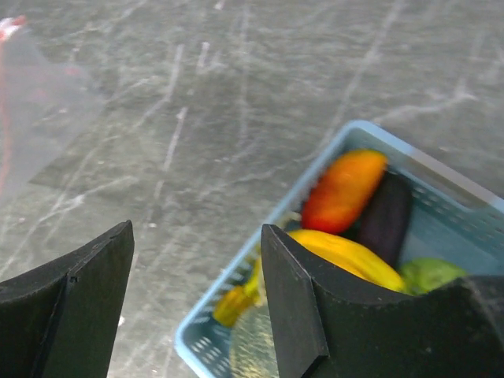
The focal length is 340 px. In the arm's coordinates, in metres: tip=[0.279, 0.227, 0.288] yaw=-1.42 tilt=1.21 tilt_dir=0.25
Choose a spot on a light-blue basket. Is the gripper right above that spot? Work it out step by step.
Light-blue basket: at (469, 228)
Going straight down, the gripper lands at: (262, 276)
Offset right in the image ≈ 0.217 m
Offset up in the image ≈ 0.043 m
Image right, in the arm's axes = (cos(yaw), sin(yaw)) = (cos(-1.42), sin(-1.42)) = (0.150, -0.989)
Image up, in the arm's axes = (-sin(yaw), cos(yaw)) = (0.989, 0.150)
Move = offset right * image right + offset up * image up = 0.217 * (0.150, -0.989) + 0.043 * (0.989, 0.150) = (0.075, -0.208) m
Goal = tip + move = (0.279, 0.227) + (0.075, -0.208) = (0.354, 0.019) m
Distance to move = sqrt(0.075^2 + (-0.208)^2) = 0.221 m
Lined up (within 0.02 m)? 0.221 >= 0.02, so no
